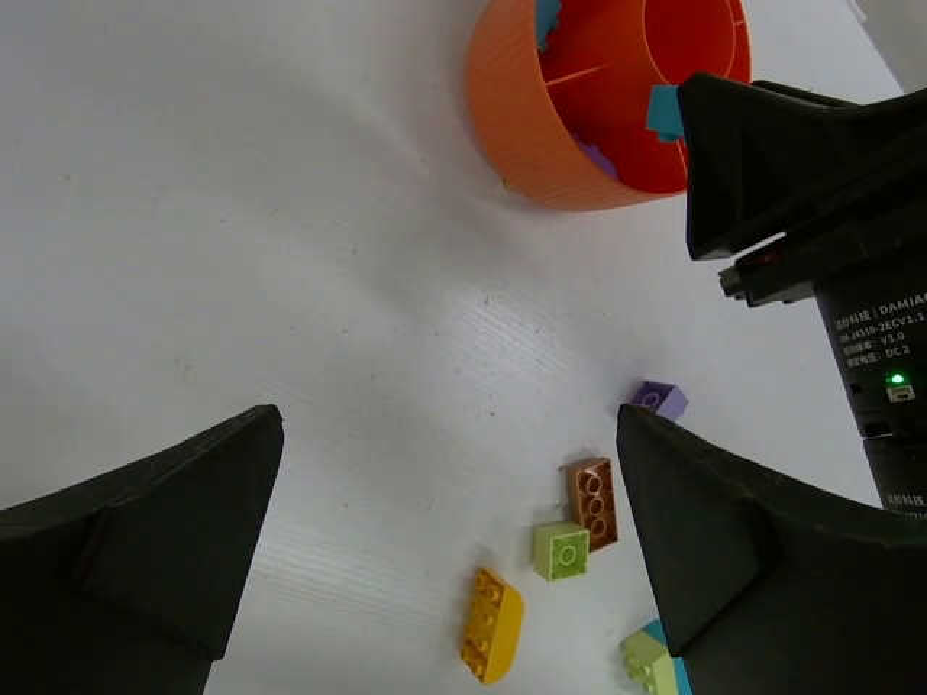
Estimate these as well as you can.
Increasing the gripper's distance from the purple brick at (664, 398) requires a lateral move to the left.
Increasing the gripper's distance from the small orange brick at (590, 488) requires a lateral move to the left.
